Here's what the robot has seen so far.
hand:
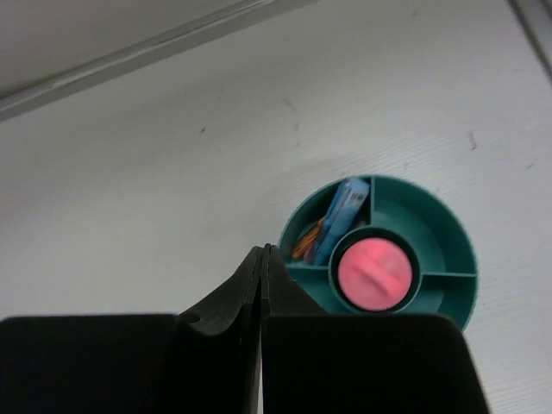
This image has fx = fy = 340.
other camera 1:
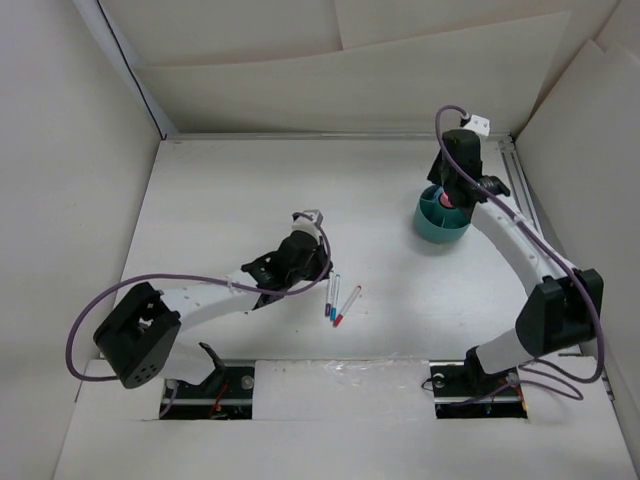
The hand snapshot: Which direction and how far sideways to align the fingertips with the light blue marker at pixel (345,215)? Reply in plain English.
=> 5.9 centimeters right, more or less.
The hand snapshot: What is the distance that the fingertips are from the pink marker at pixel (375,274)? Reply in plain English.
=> About 7.6 centimeters from the pink marker at pixel (375,274).
